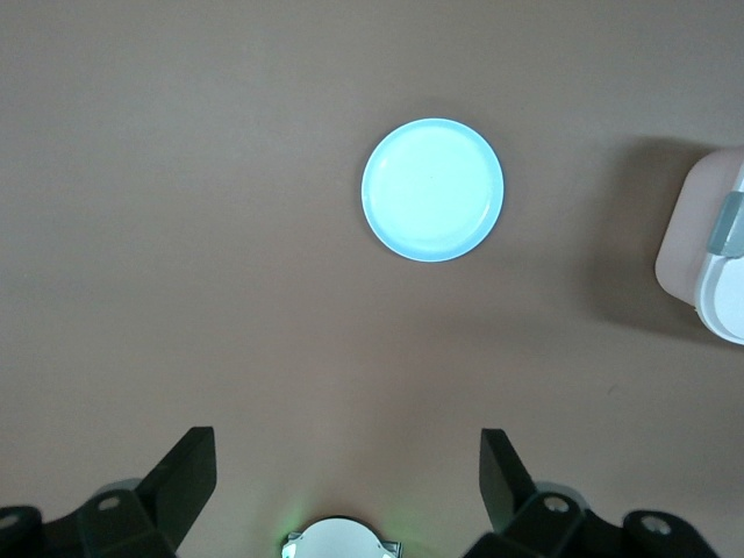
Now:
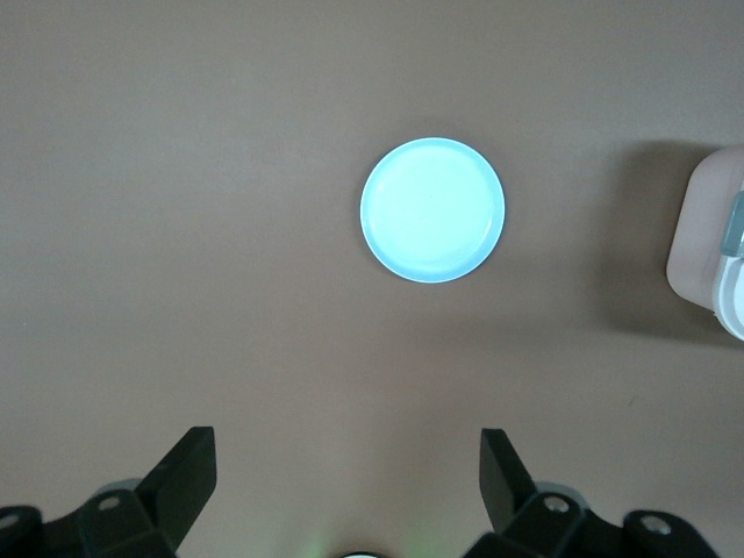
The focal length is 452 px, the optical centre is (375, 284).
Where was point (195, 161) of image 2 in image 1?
[202, 125]
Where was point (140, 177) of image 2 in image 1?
[145, 137]
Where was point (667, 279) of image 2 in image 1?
[655, 274]
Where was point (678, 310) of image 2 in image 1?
[663, 305]
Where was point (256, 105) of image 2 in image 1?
[265, 73]
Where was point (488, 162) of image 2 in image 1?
[490, 146]
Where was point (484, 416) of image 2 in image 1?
[470, 398]
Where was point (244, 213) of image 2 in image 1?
[247, 180]
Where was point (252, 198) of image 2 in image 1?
[256, 166]
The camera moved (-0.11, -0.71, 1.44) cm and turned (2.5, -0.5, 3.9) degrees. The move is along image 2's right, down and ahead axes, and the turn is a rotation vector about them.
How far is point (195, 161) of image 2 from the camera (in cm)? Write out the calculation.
Match in image 1: (202, 125)
Lens distortion: small
Without the rotation = (202, 125) rotated by (-2.5, 0.5, -3.9) degrees = (199, 159)
Parallax in x = 199 - 195 = 4 px, too small to triangulate
Estimated depth ≈ 60.1 cm
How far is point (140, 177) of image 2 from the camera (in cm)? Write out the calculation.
Match in image 1: (145, 137)
Lens distortion: small
Without the rotation = (145, 137) rotated by (-2.5, 0.5, -3.9) degrees = (144, 175)
Parallax in x = 144 - 140 = 4 px, too small to triangulate
Estimated depth ≈ 60.7 cm
